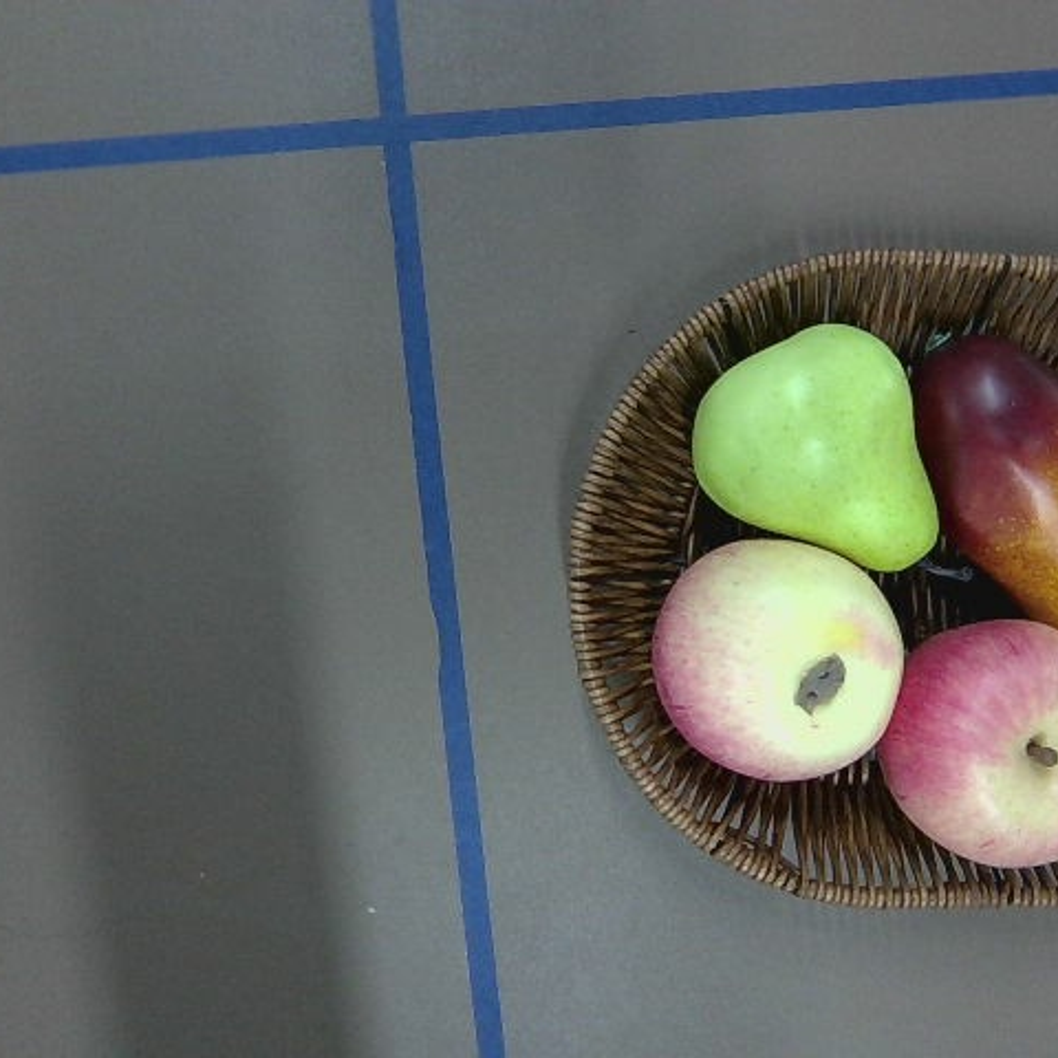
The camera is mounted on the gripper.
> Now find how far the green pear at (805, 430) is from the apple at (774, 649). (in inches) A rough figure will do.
About 3 inches.
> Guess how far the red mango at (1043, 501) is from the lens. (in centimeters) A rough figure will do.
About 34 centimeters.
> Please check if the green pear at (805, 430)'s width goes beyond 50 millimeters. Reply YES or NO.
YES.
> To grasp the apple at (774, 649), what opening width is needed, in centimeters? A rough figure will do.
About 8 centimeters.
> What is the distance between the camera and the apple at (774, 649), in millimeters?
About 315 millimeters.
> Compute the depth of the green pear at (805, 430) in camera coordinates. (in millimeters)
About 321 millimeters.
